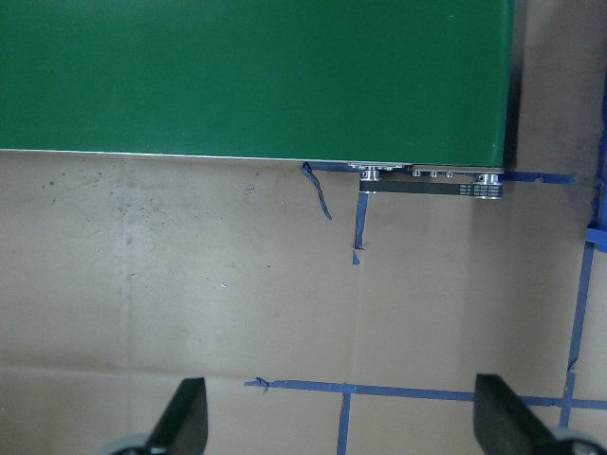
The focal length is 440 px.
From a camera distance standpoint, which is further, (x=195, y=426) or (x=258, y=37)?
(x=258, y=37)

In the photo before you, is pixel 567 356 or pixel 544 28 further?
pixel 567 356

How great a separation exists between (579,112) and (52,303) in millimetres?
586

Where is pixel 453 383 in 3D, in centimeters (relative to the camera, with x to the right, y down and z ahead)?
(16.0, 16.8, 47.5)

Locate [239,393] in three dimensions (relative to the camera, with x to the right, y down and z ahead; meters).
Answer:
(-0.072, 0.183, 0.484)

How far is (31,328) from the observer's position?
484 mm

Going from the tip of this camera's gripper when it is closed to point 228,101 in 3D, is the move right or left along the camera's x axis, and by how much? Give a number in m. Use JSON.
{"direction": "left", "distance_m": 0.079}

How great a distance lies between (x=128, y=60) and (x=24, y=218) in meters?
0.22

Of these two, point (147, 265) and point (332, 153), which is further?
point (147, 265)

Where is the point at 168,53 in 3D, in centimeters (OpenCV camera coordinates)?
(-11.9, -15.1, 38.2)

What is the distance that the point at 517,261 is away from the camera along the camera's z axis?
45.9cm

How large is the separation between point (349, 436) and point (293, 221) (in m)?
0.24

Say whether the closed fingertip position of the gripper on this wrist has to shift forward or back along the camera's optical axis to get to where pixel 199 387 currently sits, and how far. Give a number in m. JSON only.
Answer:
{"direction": "back", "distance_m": 0.023}

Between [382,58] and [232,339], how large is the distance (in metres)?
0.32

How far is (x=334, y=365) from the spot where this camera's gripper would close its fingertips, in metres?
0.33

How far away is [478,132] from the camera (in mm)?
381

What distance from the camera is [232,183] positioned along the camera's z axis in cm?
46.0

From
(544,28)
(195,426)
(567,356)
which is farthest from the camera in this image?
(567,356)

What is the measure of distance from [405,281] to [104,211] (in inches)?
12.84

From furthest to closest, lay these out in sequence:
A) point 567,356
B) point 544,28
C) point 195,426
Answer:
point 567,356 → point 544,28 → point 195,426

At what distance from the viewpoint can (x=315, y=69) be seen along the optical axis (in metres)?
0.38

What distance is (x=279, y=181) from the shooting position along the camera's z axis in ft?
1.50

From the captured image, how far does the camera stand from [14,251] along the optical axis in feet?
1.56

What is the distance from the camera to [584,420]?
0.47 meters

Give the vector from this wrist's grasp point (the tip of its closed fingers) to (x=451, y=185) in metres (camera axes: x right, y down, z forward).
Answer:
(0.118, -0.095, 0.230)

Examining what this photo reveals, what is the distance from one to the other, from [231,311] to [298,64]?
0.852 ft

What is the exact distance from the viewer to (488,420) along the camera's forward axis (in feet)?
0.44
